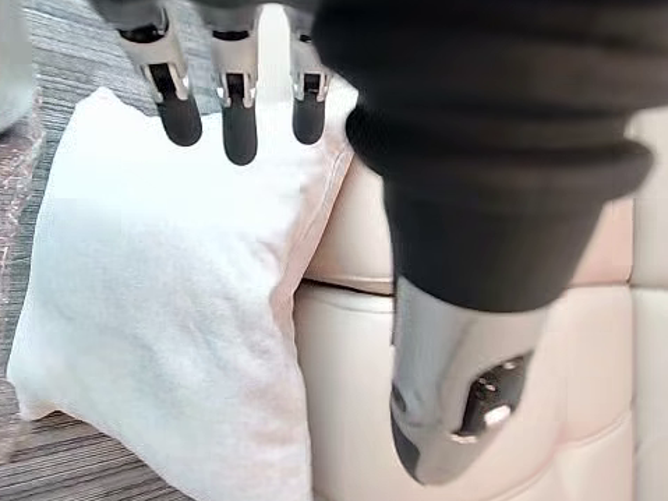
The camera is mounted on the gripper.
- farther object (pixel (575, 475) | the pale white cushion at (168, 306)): pixel (575, 475)
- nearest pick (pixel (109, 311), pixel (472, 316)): pixel (472, 316)
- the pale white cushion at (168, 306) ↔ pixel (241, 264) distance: 7.7 cm
